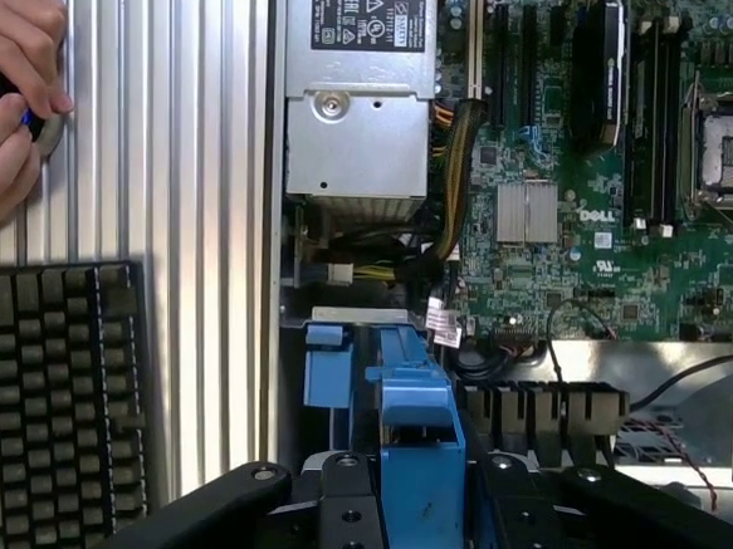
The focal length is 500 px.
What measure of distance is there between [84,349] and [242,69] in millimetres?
244

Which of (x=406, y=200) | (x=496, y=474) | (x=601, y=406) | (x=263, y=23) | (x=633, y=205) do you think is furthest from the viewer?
(x=263, y=23)

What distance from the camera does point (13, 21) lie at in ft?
1.111

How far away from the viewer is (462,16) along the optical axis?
36.1 centimetres

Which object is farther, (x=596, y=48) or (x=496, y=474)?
(x=596, y=48)

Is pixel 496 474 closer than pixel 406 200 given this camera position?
Yes

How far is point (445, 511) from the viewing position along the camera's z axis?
4.52 inches

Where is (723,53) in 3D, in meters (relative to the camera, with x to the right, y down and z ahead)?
(0.264, -0.164, 0.356)

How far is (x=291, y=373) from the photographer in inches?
9.69

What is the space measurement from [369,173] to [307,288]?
0.256 feet

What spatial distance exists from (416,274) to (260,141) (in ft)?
0.586

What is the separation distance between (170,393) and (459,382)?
23.3 cm

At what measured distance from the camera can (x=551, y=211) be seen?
0.358m

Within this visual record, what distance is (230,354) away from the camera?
0.397 m

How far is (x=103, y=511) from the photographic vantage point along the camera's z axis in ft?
1.200

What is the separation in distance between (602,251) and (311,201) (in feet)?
0.782

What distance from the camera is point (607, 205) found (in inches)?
14.44

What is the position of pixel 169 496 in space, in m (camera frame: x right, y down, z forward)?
(-0.160, 0.180, 0.400)

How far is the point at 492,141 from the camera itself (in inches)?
14.46

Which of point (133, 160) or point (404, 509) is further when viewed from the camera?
point (133, 160)

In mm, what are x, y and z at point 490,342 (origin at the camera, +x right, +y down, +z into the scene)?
(93, 51, 368)

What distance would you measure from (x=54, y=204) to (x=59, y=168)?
2.8 cm

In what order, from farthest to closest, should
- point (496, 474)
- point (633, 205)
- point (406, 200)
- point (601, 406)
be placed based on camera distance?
point (633, 205) → point (601, 406) → point (406, 200) → point (496, 474)
